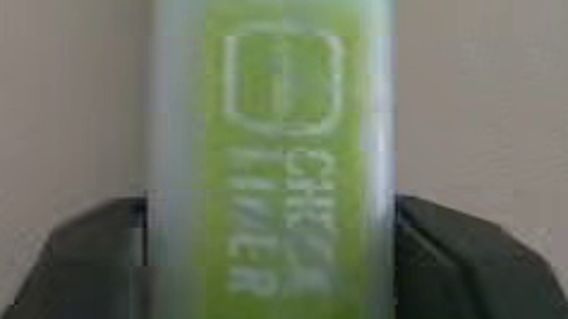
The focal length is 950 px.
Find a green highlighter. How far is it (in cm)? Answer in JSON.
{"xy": [279, 128], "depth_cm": 9.3}
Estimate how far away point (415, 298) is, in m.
0.09
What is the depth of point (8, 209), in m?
0.10
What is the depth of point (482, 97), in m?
0.10
